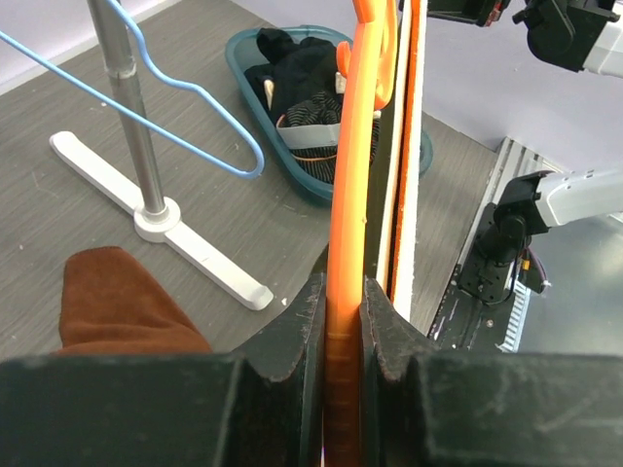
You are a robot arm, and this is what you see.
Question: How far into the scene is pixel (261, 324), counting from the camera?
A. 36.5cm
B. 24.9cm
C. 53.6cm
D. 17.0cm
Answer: C

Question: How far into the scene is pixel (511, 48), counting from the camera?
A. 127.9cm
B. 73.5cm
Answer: B

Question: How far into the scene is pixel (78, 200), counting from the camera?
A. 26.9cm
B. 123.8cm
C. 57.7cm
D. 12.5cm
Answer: C

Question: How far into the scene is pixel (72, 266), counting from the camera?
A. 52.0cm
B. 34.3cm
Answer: A

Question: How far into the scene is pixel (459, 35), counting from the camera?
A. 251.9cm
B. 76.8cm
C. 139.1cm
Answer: B

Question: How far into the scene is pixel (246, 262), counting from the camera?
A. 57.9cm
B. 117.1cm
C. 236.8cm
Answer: A

